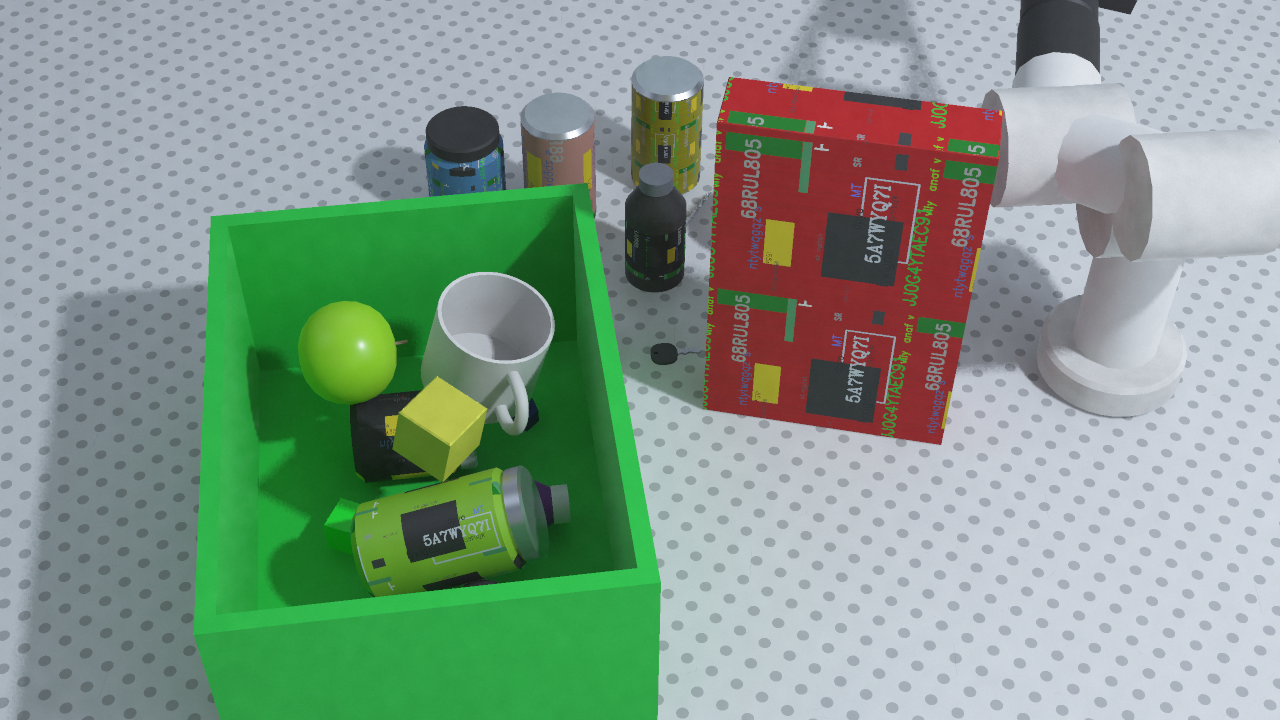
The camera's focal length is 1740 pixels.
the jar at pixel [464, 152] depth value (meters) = 1.55
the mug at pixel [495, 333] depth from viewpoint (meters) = 1.42
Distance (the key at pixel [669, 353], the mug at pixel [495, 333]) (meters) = 0.17
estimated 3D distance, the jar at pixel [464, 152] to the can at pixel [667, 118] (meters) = 0.19
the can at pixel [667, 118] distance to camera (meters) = 1.58
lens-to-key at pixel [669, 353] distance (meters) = 1.51
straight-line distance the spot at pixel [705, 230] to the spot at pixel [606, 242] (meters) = 0.09
